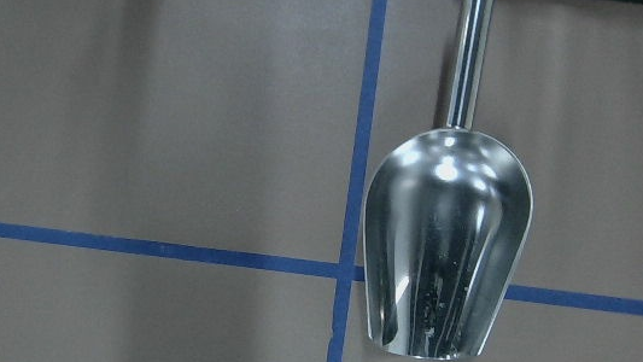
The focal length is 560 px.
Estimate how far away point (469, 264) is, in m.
0.329
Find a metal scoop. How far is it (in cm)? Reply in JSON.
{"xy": [449, 196], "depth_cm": 32.4}
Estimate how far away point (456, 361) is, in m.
0.362
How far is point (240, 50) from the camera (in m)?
0.377
